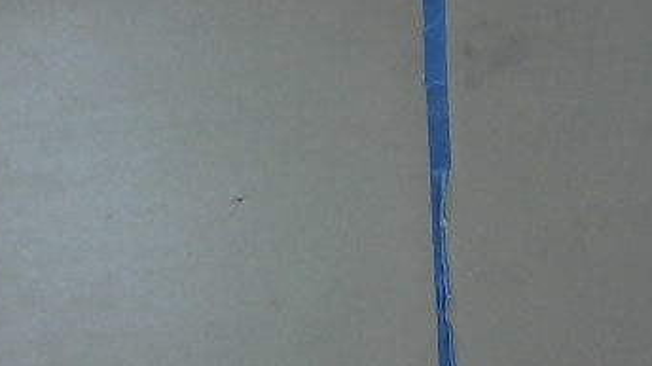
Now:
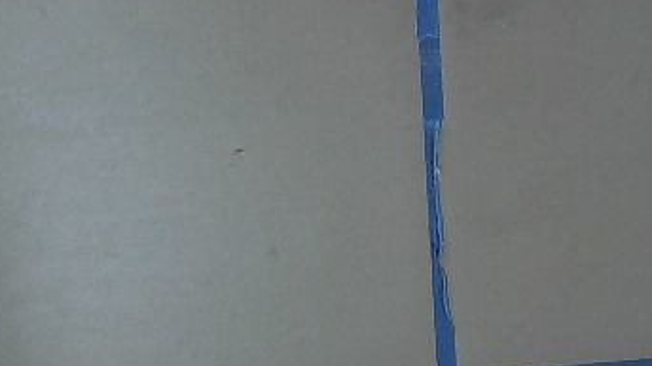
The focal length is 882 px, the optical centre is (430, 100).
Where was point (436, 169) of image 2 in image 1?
[443, 220]
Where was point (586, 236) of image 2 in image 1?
[597, 289]
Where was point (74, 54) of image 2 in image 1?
[69, 100]
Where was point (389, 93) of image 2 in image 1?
[395, 142]
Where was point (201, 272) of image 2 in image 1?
[199, 324]
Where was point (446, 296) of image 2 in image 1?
[452, 350]
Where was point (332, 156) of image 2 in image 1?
[335, 206]
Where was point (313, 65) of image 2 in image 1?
[317, 113]
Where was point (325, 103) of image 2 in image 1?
[328, 152]
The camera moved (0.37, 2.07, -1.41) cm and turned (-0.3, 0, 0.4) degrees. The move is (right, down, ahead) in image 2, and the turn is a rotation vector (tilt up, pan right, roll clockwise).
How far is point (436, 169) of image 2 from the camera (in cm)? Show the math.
In image 1: (443, 220)
Lens distortion: small
Without the rotation = (443, 220) rotated by (0.3, 0, -0.4) degrees = (444, 215)
Parallax in y = 215 - 169 = 46 px
Pixels from centre = 215 - 100 = 115 px
Depth = (focal length × move down - pixels from centre × move ahead) / parallax = (882 × 2.07 - 115 × (-1.41)) / 46 = (1825.74 - (-162.15)) / 46 = 1987.89 / 46 = 43.2 cm
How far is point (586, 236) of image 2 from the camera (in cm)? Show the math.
In image 1: (597, 289)
Lens distortion: small
Without the rotation = (597, 289) rotated by (0.3, 0, -0.4) degrees = (598, 283)
Parallax in y = 283 - 236 = 47 px
Pixels from centre = 283 - 100 = 183 px
Depth = (focal length × move down - pixels from centre × move ahead) / parallax = (882 × 2.07 - 183 × (-1.41)) / 47 = (1825.74 - (-258.03)) / 47 = 2083.77 / 47 = 44.3 cm
